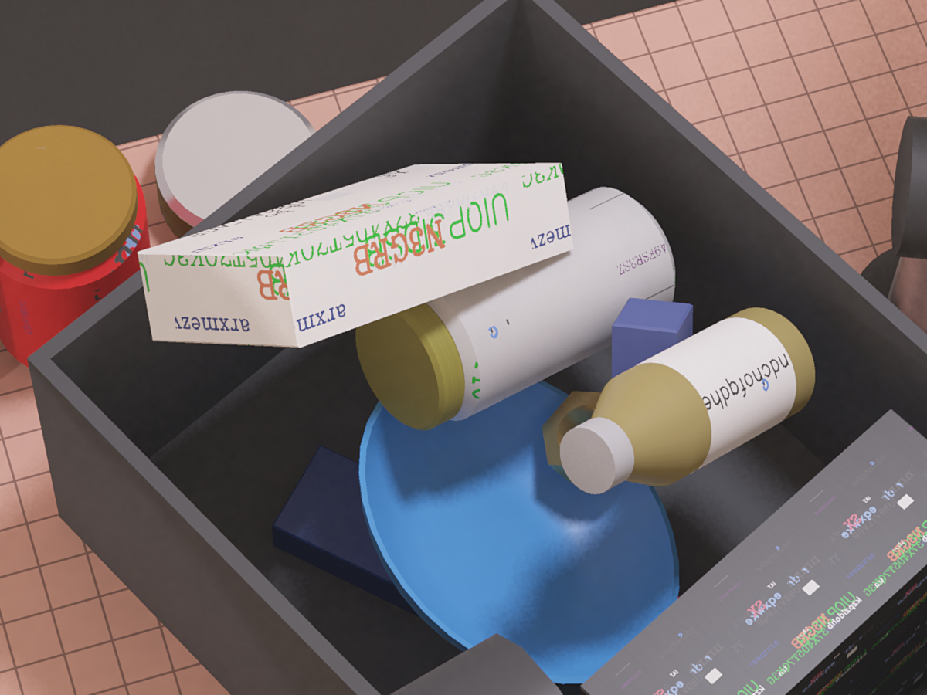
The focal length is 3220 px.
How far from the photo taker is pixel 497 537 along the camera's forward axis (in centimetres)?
150.0

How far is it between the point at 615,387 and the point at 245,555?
0.824ft

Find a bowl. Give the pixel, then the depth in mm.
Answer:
(514, 537), 1505 mm

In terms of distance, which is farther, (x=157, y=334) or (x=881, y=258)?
(x=881, y=258)

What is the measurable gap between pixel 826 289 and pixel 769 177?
209 mm

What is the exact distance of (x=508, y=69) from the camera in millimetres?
1558

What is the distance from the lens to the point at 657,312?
1453 mm

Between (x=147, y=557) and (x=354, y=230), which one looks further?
(x=147, y=557)

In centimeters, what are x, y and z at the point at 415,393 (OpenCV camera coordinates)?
(-2.1, 2.0, 143.4)

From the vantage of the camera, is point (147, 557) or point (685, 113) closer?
point (147, 557)

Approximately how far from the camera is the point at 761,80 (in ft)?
5.520

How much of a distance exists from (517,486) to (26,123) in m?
0.968

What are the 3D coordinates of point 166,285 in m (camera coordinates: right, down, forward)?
(-0.127, -0.026, 1.371)

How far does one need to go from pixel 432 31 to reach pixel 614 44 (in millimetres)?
764

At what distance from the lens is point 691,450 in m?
1.375

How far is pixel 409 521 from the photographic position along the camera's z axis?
147.7 cm

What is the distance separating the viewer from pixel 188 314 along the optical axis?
1366mm

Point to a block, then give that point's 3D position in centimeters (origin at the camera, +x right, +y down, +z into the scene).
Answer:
[647,330], at (8.2, -0.7, 144.0)

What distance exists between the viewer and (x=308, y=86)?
2.417 m
